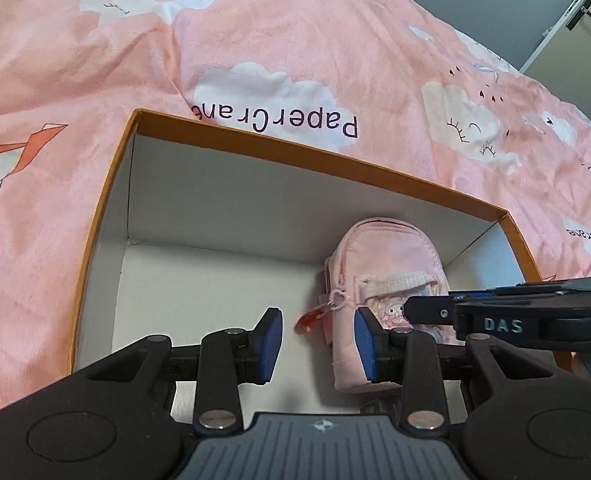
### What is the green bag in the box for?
The bag in the box is pink, not green, and its purpose isn't shown.

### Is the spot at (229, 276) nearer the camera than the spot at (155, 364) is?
no

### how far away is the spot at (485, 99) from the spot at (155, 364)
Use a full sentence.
The direct distance between the spot at (155, 364) and the spot at (485, 99) works out to 21 inches.

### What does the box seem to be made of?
Cardboard

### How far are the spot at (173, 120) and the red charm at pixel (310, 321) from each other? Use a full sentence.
Taking depth into account, the spot at (173, 120) and the red charm at pixel (310, 321) are 6 inches apart.

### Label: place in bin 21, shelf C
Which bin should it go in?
Bin 21

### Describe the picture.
A black gripper reaches over an open box with a white inside, holding a small pink backpack with a red charm, on pink cloud-patterned fabric.

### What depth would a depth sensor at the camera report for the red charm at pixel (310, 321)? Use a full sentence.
The scene depth at the red charm at pixel (310, 321) is 10 inches.

